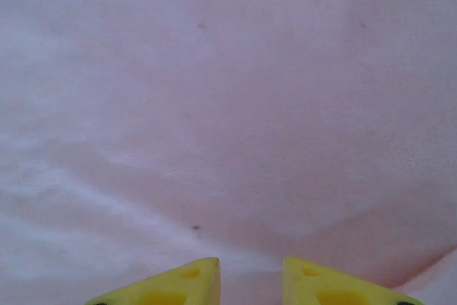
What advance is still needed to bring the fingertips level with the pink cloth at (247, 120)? That'd be 4.1 centimeters.
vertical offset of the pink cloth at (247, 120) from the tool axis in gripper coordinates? The gripper should go 3.5 centimeters up.
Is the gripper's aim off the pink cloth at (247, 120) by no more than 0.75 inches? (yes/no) No
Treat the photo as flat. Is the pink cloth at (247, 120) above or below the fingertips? The pink cloth at (247, 120) appears above the fingertips in the photo.
